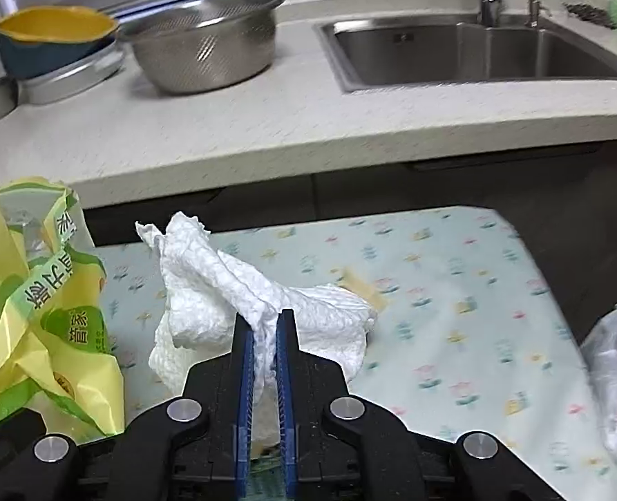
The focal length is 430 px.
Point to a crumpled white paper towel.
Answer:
(264, 303)

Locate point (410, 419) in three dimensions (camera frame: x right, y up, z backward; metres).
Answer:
(0.073, -0.117, -0.277)

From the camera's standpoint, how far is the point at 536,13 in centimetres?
76.3

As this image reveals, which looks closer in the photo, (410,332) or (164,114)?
(410,332)

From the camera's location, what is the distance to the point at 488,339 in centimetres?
31.4

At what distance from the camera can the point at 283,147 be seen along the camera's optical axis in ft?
1.459

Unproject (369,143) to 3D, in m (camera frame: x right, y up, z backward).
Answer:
(0.067, 0.114, -0.449)

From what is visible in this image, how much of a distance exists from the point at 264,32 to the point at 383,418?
61.9 cm

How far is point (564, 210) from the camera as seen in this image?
556mm

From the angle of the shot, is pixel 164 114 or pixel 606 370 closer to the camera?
pixel 606 370

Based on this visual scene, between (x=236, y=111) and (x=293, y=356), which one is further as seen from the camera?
(x=236, y=111)

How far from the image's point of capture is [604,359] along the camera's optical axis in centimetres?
26.8

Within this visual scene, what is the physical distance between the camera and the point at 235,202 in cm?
48.7

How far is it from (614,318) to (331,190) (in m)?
0.340

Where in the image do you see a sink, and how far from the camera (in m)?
[471,54], 0.835 m

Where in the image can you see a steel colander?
[209, 47]

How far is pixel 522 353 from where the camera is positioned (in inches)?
11.79

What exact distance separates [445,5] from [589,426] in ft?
3.041

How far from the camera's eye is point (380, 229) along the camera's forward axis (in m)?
0.427

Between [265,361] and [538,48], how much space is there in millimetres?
977
